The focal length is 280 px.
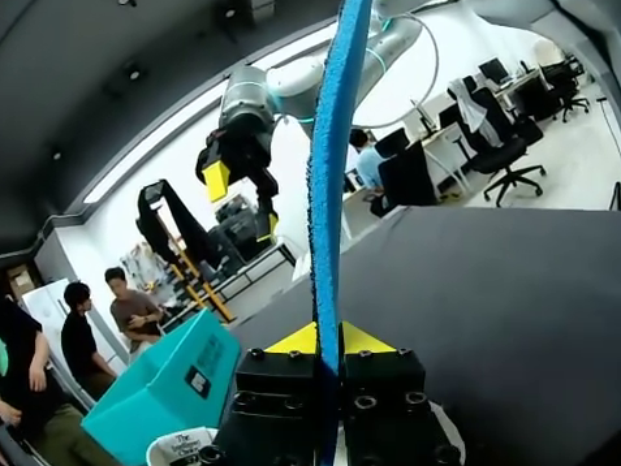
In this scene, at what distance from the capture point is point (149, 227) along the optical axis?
212.1 cm

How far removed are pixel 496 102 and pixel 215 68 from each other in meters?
2.94

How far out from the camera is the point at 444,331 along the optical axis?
295mm

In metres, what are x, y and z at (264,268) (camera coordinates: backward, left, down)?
(-3.161, 0.532, 0.418)

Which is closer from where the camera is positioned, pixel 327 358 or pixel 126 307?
pixel 327 358

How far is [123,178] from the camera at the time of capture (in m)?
2.89

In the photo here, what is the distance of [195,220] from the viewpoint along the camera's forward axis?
2.23m

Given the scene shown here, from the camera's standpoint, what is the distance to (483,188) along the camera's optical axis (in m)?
2.53

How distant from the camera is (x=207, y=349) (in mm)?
534

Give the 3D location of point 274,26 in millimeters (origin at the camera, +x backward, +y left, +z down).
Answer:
(-2573, 485, -2424)

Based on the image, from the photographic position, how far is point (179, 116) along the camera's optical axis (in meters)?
2.61

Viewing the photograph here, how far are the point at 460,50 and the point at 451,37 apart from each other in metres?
0.26

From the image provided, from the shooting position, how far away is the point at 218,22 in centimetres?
242.9

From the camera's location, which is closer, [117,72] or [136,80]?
[117,72]

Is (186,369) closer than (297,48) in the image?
Yes

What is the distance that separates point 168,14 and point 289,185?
2.40 meters

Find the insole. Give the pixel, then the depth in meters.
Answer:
(336, 149), 0.074 meters

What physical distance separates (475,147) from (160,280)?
3.73m
